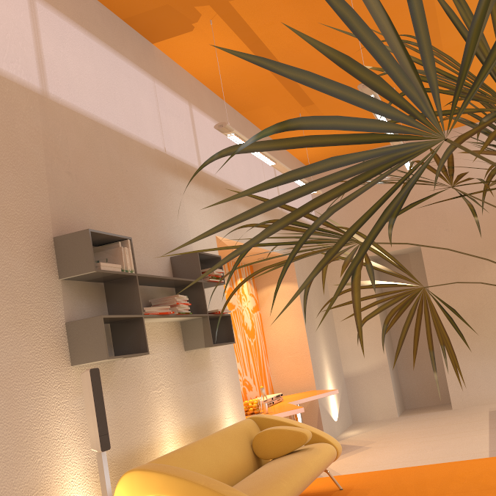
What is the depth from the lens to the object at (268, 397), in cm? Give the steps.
Opposite edges: (256, 397), (282, 395)
Real size across the line of sight: about 31.9 cm
Size in pixels = sqrt((282 - 256)^2 + (397 - 395)^2) = 26 px
Focal length: about 650 px
Depth = focal length * real size / size in pixels = 650 * 31.9 / 26 = 797.5 cm
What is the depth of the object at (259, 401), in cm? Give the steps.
Opposite edges: (248, 400), (271, 399)
Real size across the line of sight: about 25.7 cm
Size in pixels = sqrt((271 - 248)^2 + (400 - 399)^2) = 23 px
Depth = focal length * real size / size in pixels = 650 * 25.7 / 23 = 726.3 cm
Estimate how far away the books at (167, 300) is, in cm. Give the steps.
Opposite edges: (149, 301), (188, 298)
Real size across the line of sight: about 29.2 cm
Size in pixels = sqrt((188 - 149)^2 + (301 - 298)^2) = 39 px
Depth = focal length * real size / size in pixels = 650 * 29.2 / 39 = 486.7 cm
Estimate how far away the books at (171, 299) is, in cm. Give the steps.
Opposite edges: (149, 300), (188, 297)
Real size across the line of sight: about 29.6 cm
Size in pixels = sqrt((188 - 149)^2 + (300 - 297)^2) = 39 px
Depth = focal length * real size / size in pixels = 650 * 29.6 / 39 = 493.3 cm
